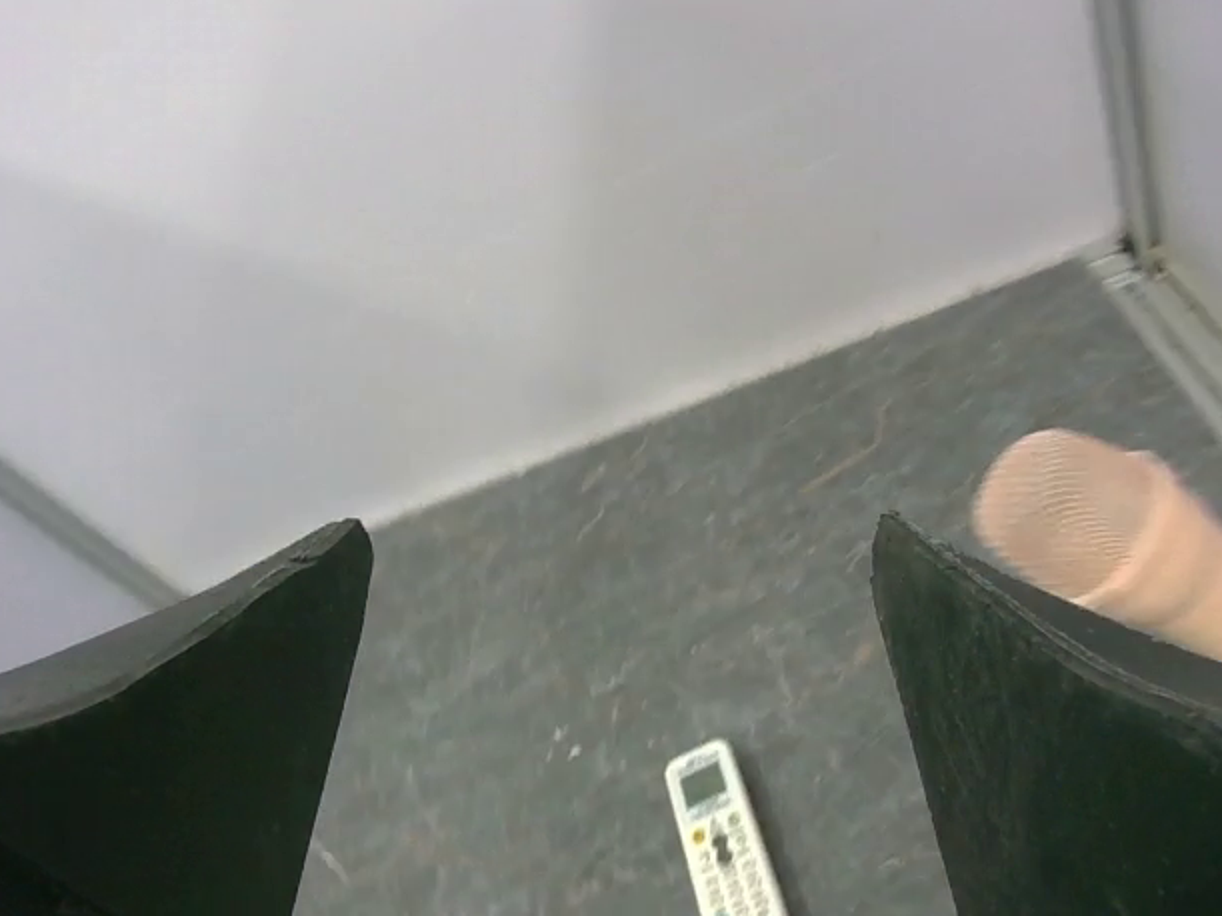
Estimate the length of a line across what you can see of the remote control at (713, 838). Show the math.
Physical size ≈ 4.9 cm
Edges: (685, 848), (757, 825)
Size in pixels = sqrt((757 - 685)^2 + (848 - 825)^2) = 76 px
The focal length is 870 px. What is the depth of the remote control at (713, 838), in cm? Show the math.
Distance from the camera = focal length * physical size / size in pixels = 870 * 4.9 / 76 = 56.1 cm
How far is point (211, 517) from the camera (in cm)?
104.7
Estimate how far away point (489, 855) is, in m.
0.626
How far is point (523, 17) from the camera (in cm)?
67.4
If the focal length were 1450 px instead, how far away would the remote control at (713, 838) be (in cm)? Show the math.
Distance from the camera = focal length * physical size / size in pixels = 1450 * 4.9 / 76 = 93.5 cm
